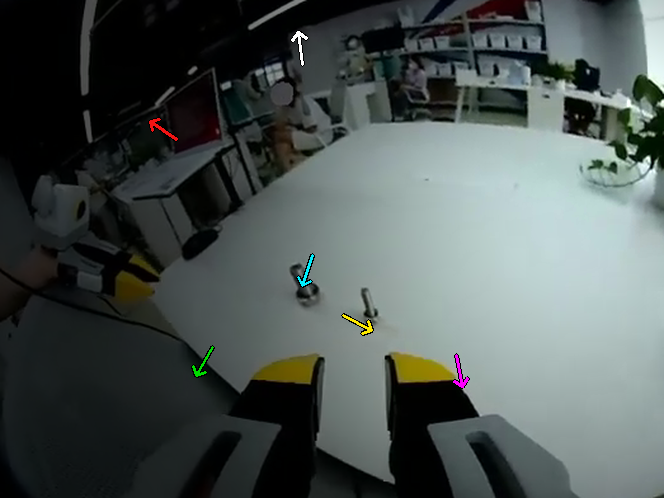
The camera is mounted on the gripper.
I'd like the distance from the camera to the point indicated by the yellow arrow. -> roughly 0.335 m
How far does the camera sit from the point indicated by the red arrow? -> roughly 3.769 m
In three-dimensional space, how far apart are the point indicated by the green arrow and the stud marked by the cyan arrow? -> roughly 0.221 m
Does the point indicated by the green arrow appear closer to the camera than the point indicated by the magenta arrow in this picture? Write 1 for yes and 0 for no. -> 0
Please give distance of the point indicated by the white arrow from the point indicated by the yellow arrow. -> roughly 5.951 m
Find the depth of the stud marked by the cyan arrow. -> roughly 0.379 m
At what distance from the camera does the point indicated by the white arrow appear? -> roughly 4.154 m
